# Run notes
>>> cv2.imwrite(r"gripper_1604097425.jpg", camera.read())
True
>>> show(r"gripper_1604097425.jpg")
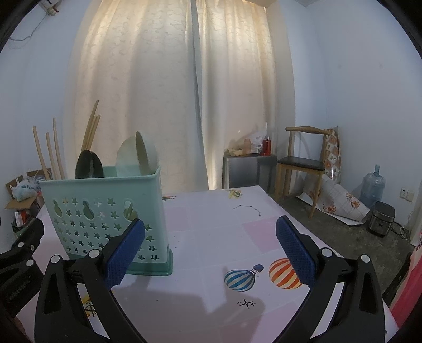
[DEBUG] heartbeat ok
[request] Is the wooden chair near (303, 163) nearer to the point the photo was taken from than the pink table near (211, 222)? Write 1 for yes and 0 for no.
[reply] 0
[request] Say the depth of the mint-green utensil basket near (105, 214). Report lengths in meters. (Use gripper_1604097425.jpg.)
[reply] 0.13 meters
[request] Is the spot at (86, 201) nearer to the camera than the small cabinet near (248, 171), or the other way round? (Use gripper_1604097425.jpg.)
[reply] The spot at (86, 201)
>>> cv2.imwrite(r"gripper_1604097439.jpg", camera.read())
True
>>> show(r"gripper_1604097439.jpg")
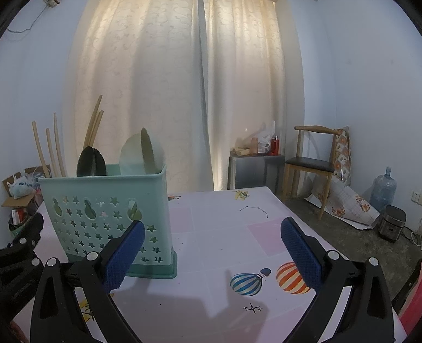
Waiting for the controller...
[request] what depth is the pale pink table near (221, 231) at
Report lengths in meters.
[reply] 0.29 meters
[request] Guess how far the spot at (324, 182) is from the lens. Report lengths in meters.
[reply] 1.33 meters
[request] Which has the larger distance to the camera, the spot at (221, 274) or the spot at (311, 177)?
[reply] The spot at (311, 177)
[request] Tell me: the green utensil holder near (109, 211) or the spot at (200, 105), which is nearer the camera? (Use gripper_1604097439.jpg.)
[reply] The green utensil holder near (109, 211)
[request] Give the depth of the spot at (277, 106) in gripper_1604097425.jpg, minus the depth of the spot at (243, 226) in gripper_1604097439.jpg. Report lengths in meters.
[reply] 1.26 meters
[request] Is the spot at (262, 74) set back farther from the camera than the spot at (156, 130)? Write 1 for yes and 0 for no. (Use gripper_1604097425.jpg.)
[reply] 1
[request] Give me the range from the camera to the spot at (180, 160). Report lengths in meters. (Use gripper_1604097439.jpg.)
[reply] 1.41 meters
